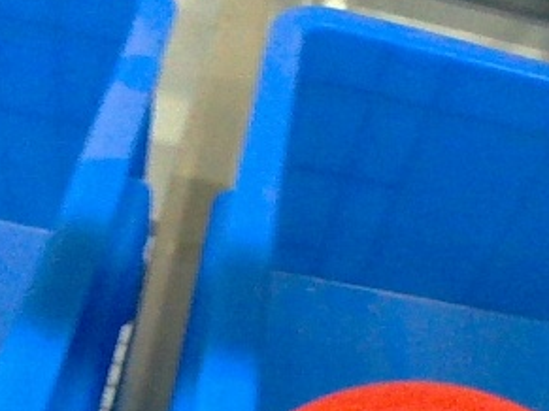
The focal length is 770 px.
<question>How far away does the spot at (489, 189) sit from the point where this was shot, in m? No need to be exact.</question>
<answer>~0.38 m</answer>
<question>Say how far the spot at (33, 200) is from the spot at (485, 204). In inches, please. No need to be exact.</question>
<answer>~9 in</answer>
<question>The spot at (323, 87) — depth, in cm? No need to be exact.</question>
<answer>~36 cm</answer>
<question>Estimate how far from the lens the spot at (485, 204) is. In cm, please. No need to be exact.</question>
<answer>~39 cm</answer>
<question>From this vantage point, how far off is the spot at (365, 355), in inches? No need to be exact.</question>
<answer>~16 in</answer>
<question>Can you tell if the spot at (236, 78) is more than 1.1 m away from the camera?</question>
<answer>no</answer>
